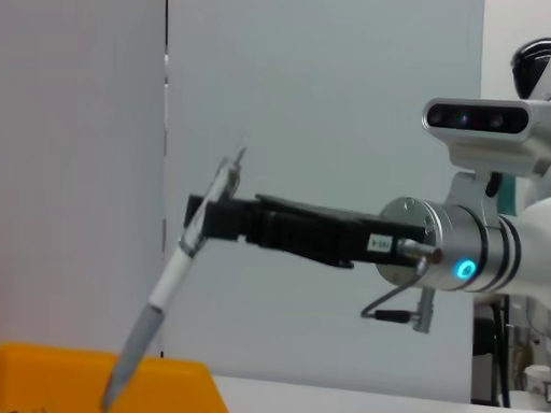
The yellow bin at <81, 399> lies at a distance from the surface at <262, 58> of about 468 millimeters.
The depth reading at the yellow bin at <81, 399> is 543 millimeters.
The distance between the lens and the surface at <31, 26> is 586 millimeters.
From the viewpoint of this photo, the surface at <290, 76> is 819 millimeters away.
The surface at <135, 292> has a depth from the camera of 813 millimeters.
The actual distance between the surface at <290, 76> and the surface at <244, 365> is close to 377 millimeters.
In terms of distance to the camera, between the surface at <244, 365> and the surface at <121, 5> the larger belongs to the surface at <244, 365>.
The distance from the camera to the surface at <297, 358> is 845 millimeters.
